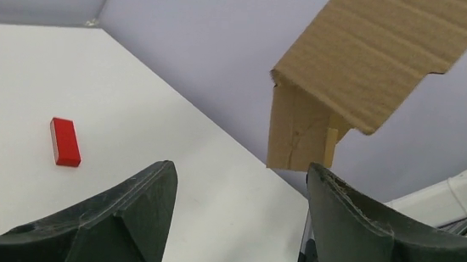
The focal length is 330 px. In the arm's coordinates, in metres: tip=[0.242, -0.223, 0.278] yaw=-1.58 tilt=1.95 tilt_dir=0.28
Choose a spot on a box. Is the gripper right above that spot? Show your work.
Box: pixel (382, 25)
Where the gripper would land: (240, 166)
Offset right in the image ≈ 0.004 m
Offset up in the image ≈ -0.013 m (measured parallel to the ground, though from here the point appears above the landing spot)
Image right, in the arm's axes = (cos(yaw), sin(yaw)) = (cos(-1.58), sin(-1.58)) = (-0.009, -1.000)
Image up, in the arm's axes = (-sin(yaw), cos(yaw)) = (1.000, -0.009)
Move = offset right × image right + offset up × image up = 0.004 × (-0.009, -1.000) + (-0.013) × (1.000, -0.009) = (-0.013, -0.004) m
New position = tip + move = (0.242, -0.223) + (-0.013, -0.004) = (0.229, -0.227) m
Distance to move = √((-0.013)² + (-0.004)²) = 0.014 m
Lined up (within 0.02 m)? 0.014 < 0.02, so yes
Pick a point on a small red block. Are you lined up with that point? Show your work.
Small red block: pixel (64, 142)
Where the gripper would land: (240, 166)
Offset right in the image ≈ -0.135 m
Offset up in the image ≈ 0.283 m
Image right, in the arm's axes = (cos(yaw), sin(yaw)) = (cos(-1.58), sin(-1.58)) = (-0.009, -1.000)
Image up, in the arm's axes = (-sin(yaw), cos(yaw)) = (1.000, -0.009)
Move = offset right × image right + offset up × image up = -0.135 × (-0.009, -1.000) + 0.283 × (1.000, -0.009) = (0.284, 0.132) m
New position = tip + move = (0.242, -0.223) + (0.284, 0.132) = (0.526, -0.091) m
Distance to move = √(0.284² + 0.132²) = 0.313 m
Lined up (within 0.02 m)? 0.313 ≥ 0.02, so no
